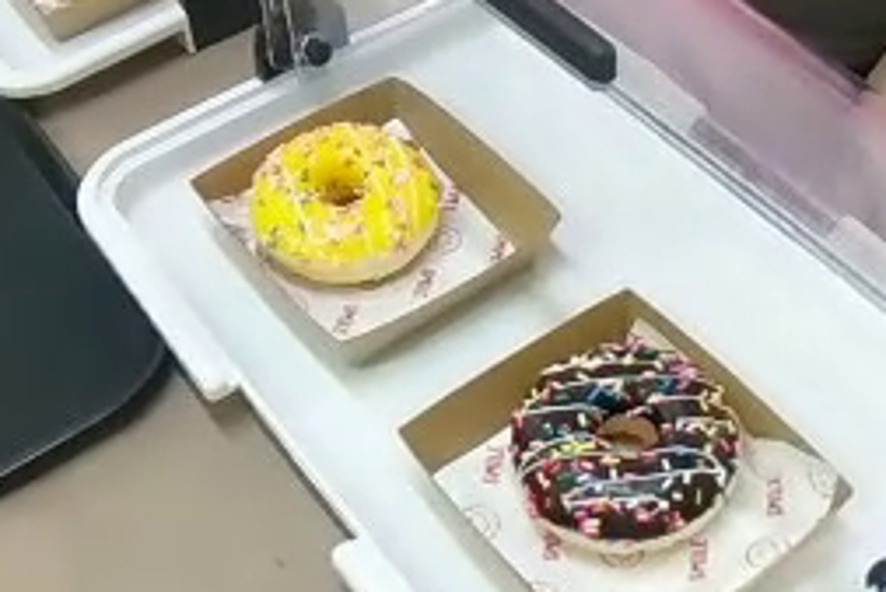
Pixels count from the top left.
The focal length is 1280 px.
the donut @ (625, 432) measured width: 0.086 metres
depth reading for the donut @ (625, 432): 0.498 metres
